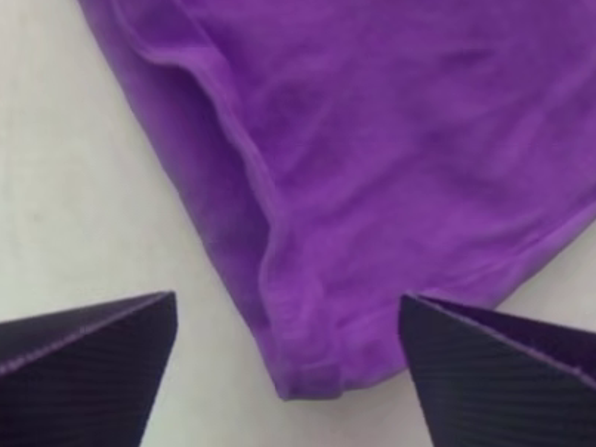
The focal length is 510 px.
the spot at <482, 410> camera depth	7.1 centimeters
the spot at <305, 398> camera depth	15.7 centimeters
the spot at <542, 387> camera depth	5.5 centimeters
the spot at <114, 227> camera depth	14.3 centimeters
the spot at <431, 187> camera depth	15.4 centimeters
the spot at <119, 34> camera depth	12.8 centimeters
